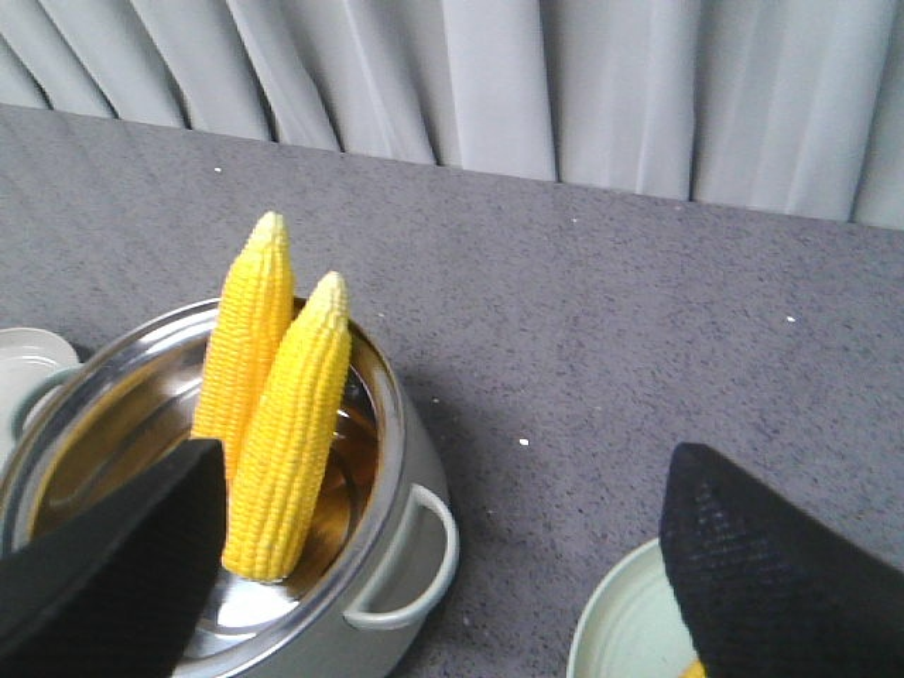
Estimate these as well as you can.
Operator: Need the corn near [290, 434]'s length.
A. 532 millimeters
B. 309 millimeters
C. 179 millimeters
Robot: C. 179 millimeters
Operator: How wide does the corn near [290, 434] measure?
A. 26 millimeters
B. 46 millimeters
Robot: B. 46 millimeters
